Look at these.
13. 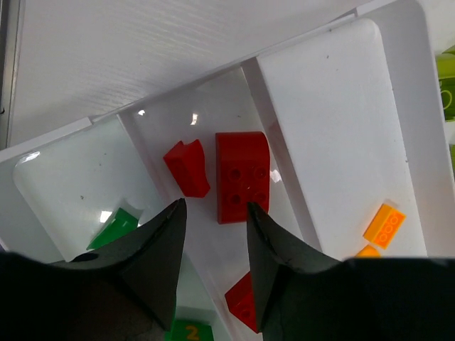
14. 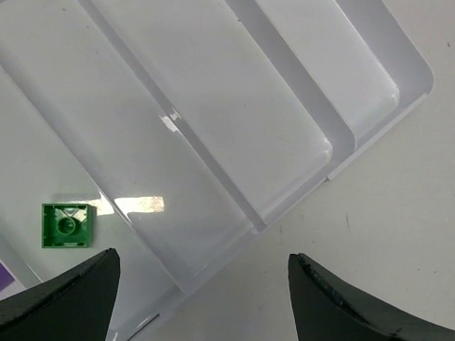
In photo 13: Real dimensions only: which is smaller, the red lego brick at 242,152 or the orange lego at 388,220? the orange lego
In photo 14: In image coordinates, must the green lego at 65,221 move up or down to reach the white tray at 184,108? up
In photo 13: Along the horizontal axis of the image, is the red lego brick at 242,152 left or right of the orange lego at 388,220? left
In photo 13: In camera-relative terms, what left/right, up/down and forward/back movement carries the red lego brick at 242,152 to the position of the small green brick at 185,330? 1.6 in to the left, then 5.1 in down, then 1.1 in forward
